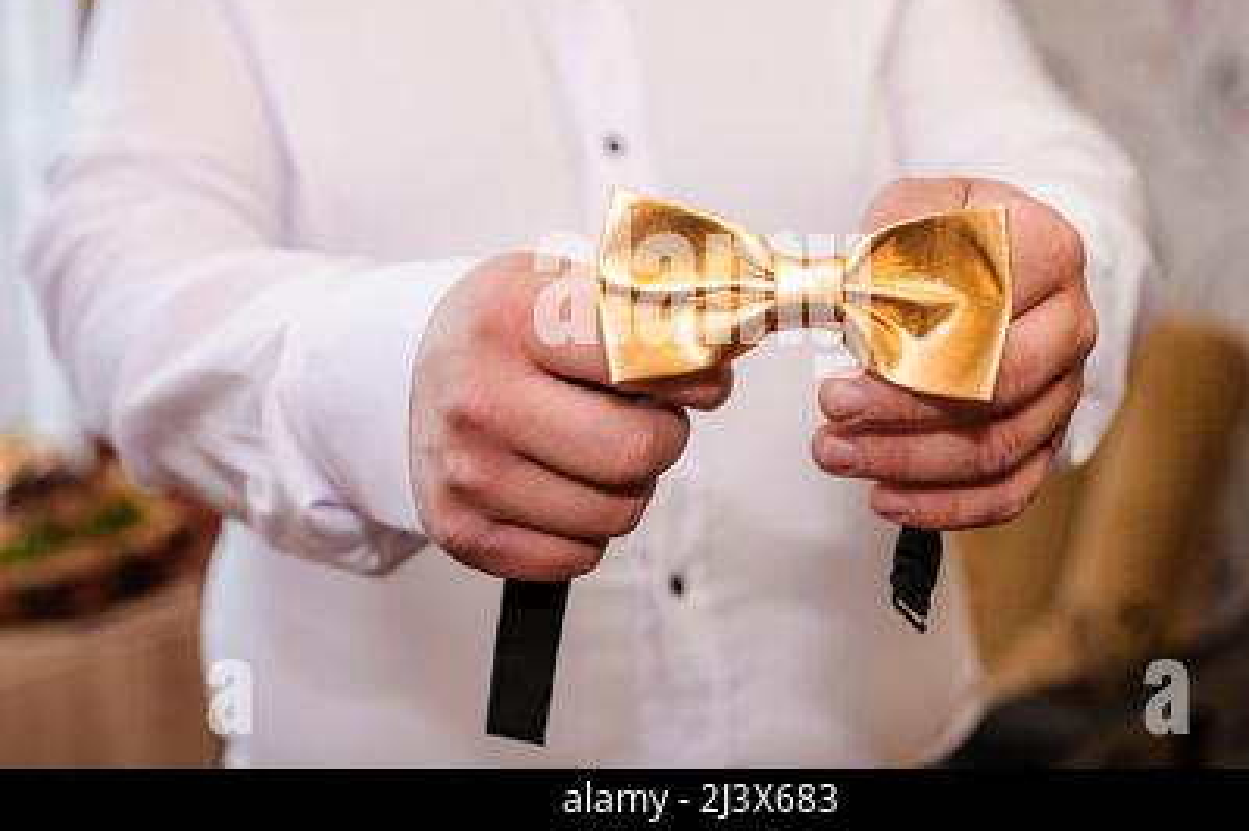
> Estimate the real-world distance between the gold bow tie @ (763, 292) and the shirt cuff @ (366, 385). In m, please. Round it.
0.14 m
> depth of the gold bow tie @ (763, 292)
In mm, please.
650 mm
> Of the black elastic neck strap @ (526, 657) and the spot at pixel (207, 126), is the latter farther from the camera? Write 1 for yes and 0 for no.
1
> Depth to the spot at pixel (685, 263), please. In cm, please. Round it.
65 cm
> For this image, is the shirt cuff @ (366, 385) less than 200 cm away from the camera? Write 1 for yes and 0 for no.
1
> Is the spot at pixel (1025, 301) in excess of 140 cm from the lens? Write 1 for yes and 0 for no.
0
